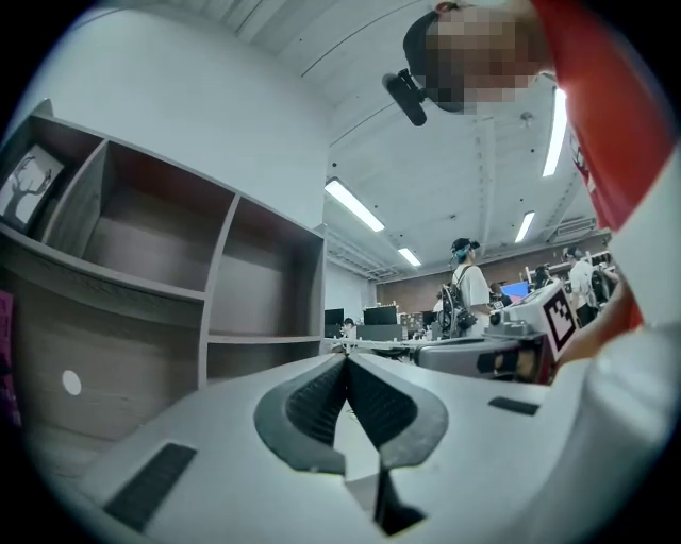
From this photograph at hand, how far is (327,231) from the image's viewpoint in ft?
1.568

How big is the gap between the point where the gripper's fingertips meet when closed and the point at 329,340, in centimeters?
314.1

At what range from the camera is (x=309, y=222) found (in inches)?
24.43

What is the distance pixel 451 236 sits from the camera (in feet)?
10.808

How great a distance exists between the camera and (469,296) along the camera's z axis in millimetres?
1043

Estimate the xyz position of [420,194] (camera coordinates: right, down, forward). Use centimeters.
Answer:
(127.4, -127.2, 226.5)

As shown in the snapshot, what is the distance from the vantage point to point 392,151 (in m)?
1.624

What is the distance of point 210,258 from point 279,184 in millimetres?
382

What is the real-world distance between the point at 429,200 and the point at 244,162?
2771 millimetres

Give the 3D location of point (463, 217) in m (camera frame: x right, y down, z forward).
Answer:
(2.418, -1.123, 2.625)

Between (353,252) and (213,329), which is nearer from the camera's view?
(213,329)

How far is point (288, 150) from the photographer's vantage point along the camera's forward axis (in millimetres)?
604

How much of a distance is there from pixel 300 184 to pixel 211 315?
0.593 m

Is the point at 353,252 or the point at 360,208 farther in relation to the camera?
the point at 353,252

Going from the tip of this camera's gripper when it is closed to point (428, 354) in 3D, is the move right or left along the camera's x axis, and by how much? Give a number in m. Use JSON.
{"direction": "right", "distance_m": 0.075}

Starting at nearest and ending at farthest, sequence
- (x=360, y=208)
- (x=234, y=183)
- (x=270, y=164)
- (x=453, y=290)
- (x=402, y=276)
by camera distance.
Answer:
(x=234, y=183)
(x=270, y=164)
(x=453, y=290)
(x=360, y=208)
(x=402, y=276)

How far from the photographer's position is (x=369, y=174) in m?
1.989

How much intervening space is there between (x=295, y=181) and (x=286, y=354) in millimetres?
656

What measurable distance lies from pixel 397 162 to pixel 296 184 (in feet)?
6.000

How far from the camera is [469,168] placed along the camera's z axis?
1633mm

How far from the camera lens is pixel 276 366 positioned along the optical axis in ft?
1.286

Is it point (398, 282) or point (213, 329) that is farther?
point (398, 282)

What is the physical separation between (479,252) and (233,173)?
530.2 centimetres

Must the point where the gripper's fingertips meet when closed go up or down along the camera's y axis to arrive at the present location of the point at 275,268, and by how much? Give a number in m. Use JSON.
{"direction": "up", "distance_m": 0.069}

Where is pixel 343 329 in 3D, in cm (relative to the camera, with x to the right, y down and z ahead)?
(2.5, 110.1, 298.9)

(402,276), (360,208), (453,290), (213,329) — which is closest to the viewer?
(213,329)

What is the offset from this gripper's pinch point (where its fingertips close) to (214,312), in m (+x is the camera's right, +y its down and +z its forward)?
(-0.303, 0.038, 0.196)
